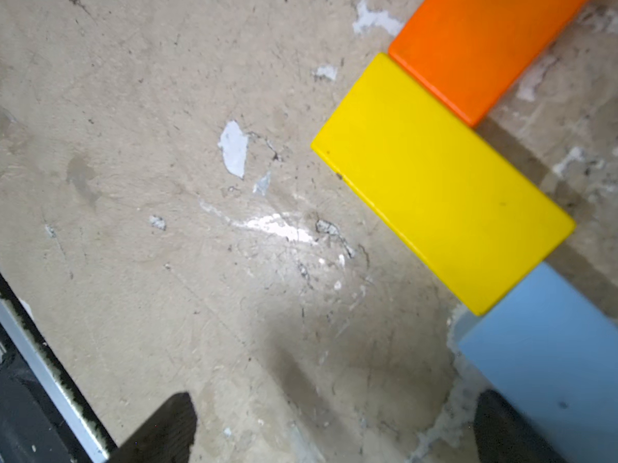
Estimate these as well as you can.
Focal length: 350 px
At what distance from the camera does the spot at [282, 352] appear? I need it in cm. 12.2 cm
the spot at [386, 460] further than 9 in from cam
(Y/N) N
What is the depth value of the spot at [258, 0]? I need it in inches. 4.4 in
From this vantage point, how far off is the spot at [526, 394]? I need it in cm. 8.1 cm
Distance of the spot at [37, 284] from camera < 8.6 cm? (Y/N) N
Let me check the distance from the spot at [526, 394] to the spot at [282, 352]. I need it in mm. 73 mm
